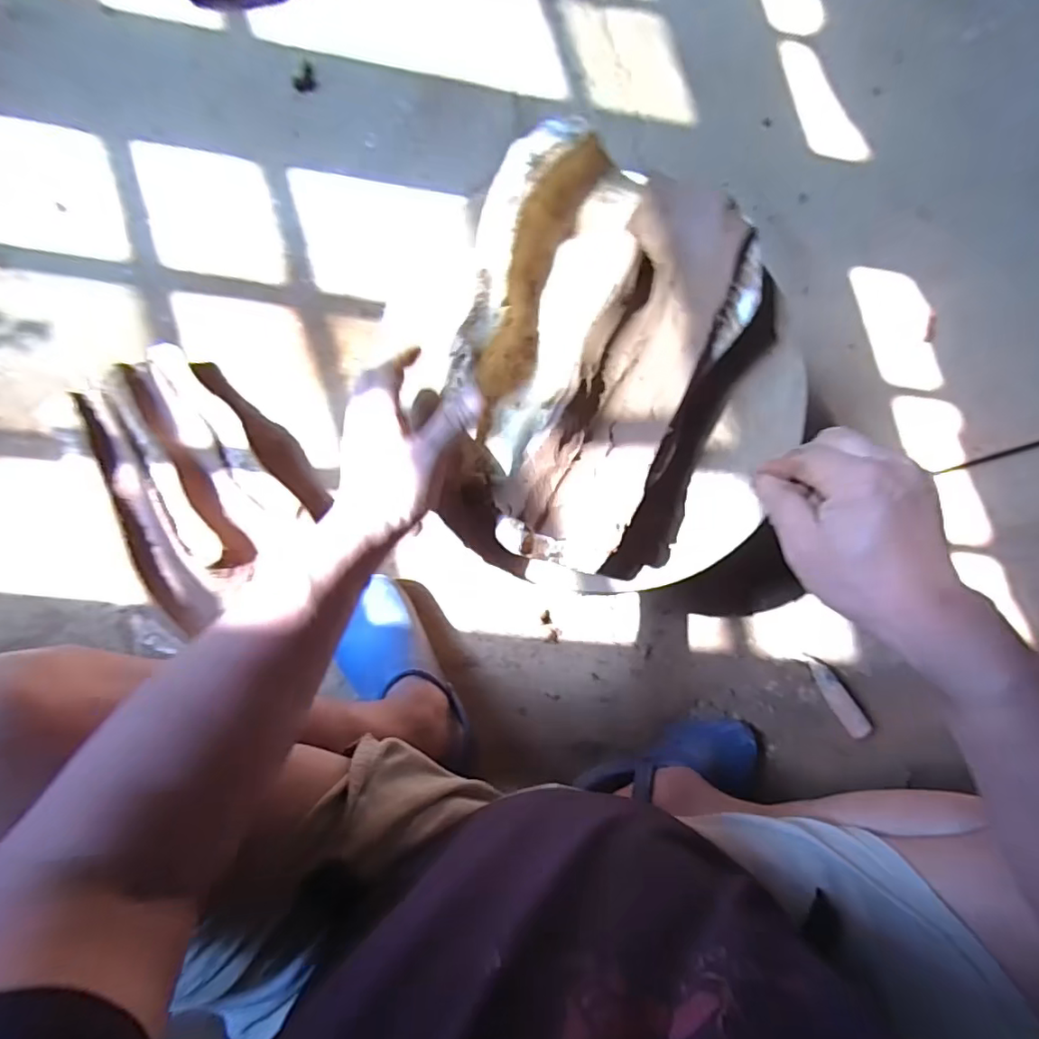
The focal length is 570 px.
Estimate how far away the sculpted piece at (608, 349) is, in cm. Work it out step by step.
Edge pixels: (691, 191), (509, 555)
Real size ≈ 35.6 cm
Size in pixels = √((691 - 509)² + (555 - 191)²) = 407 px
Distance = focal length · real size / size in pixels = 570 · 35.6 / 407 = 49.9 cm
